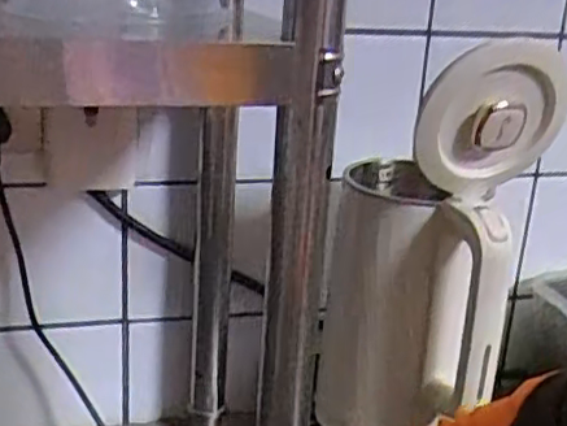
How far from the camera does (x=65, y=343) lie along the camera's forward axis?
2.598 ft

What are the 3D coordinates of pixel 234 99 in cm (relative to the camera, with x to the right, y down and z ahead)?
(-2.8, -6.4, 44.7)

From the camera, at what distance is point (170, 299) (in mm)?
815

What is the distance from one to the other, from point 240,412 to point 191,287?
0.606ft

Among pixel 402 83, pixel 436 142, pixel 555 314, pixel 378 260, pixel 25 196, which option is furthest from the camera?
pixel 402 83

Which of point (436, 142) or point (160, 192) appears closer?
point (436, 142)

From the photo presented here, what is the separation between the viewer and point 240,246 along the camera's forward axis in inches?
31.57

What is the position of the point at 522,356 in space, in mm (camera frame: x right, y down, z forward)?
(262, 158, 888)

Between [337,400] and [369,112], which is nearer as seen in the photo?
[337,400]

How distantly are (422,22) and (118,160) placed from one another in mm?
316

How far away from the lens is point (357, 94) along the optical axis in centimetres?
89.0

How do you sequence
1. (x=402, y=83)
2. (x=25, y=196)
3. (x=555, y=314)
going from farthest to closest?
(x=402, y=83) → (x=555, y=314) → (x=25, y=196)

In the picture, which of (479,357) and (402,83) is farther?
(402,83)

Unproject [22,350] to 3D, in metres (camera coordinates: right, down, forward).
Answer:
(-0.258, 0.136, 0.782)

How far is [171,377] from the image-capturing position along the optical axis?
835 millimetres

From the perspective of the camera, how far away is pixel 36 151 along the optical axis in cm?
69.5

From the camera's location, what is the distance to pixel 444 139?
58.5cm

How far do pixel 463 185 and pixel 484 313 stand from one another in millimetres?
98

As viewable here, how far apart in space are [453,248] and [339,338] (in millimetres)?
130

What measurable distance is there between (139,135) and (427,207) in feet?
0.83

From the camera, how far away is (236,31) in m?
0.61

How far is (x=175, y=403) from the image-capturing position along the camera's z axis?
0.85 m

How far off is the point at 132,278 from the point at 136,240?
4.7 cm
